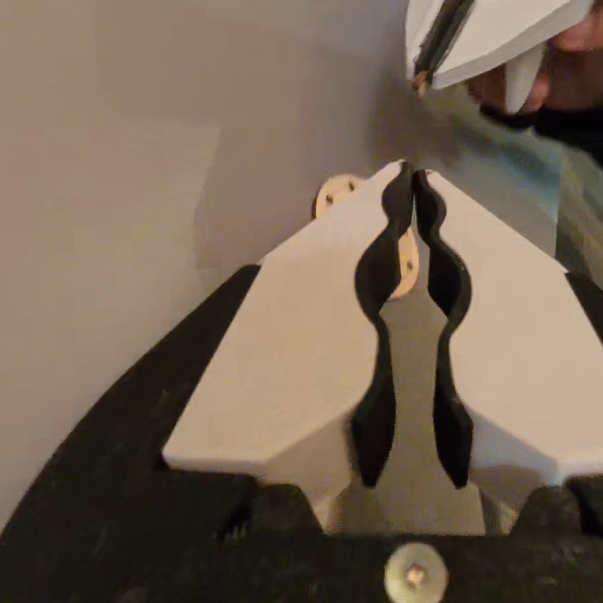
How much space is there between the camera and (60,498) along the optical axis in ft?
0.24

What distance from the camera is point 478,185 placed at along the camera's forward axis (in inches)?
11.04

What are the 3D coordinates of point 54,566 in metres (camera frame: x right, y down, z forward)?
(-0.023, 0.026, 0.067)

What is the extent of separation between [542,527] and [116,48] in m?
0.17

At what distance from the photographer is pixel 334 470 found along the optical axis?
0.07 meters

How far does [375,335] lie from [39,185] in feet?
0.32

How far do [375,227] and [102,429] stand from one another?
5.6 centimetres

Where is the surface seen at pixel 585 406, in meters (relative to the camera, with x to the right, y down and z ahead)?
(0.039, 0.014, 0.067)

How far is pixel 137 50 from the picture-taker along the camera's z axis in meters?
0.17

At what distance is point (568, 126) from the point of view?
274 mm

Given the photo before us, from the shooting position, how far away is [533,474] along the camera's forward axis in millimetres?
65

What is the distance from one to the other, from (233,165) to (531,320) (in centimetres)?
12.4

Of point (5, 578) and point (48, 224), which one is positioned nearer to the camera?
point (5, 578)

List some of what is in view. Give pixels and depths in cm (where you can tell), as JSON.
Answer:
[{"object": "tiny wooden peg", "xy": [419, 80], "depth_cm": 13.3}, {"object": "round wooden disc", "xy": [332, 195]}]

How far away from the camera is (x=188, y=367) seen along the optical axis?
8.5 cm

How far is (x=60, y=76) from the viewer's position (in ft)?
0.50
